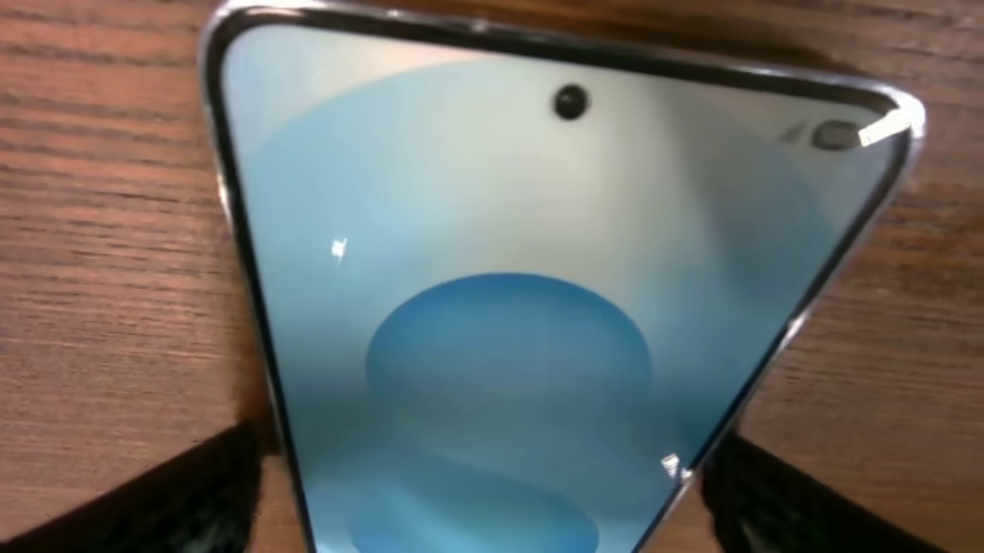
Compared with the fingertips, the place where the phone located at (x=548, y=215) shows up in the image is higher.
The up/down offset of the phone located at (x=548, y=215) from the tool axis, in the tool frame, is 2.1 inches up.
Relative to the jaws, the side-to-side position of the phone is 0.3 inches to the right.
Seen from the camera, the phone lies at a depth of 2.3 inches.
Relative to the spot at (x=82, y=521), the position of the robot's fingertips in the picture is higher.
